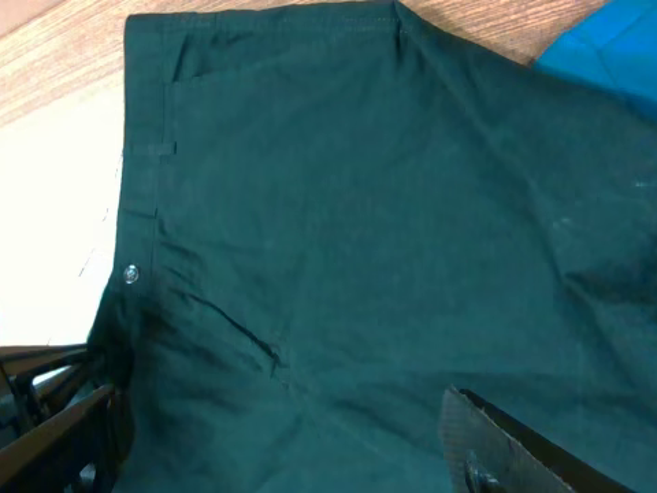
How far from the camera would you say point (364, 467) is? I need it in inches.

Measured from the camera, point (364, 467) is 12.5 inches away.

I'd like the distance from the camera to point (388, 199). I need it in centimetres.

Along the camera's viewing axis, point (388, 199) is 31.5 centimetres out.

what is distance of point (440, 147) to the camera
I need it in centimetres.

Seen from the camera, point (440, 147) lies at a depth of 30.4 centimetres.

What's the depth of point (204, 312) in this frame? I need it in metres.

From the lens, point (204, 312) is about 0.362 metres away.

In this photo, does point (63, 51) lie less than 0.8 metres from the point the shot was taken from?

Yes.

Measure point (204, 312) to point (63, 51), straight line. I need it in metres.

The 3D distance between point (204, 312) and point (63, 51) comes to 0.305 metres.

